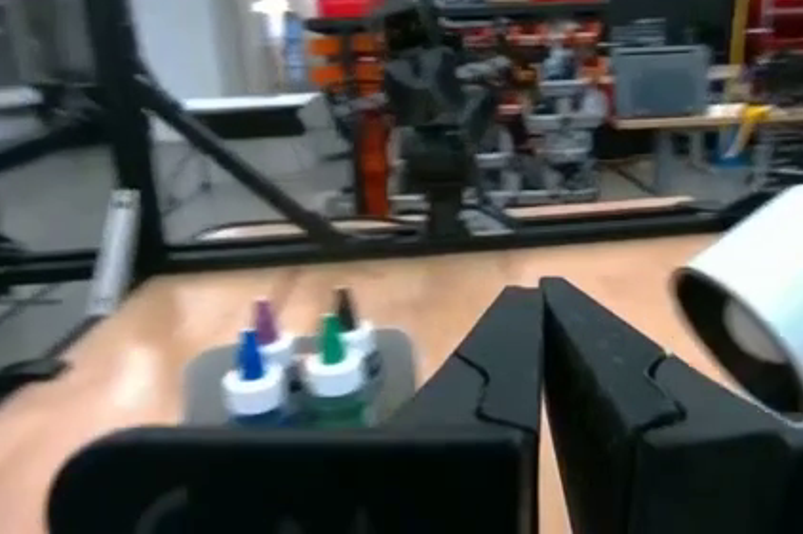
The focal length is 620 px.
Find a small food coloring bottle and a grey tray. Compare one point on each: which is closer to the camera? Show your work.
Small food coloring bottle: at (254, 382), depth ≈ 30.3 cm
Grey tray: at (202, 381), depth ≈ 36.7 cm
Compare the depths: 30.3 < 36.7
Closer: small food coloring bottle
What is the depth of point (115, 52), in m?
0.672
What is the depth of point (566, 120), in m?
2.275
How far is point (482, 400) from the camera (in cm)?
6.4
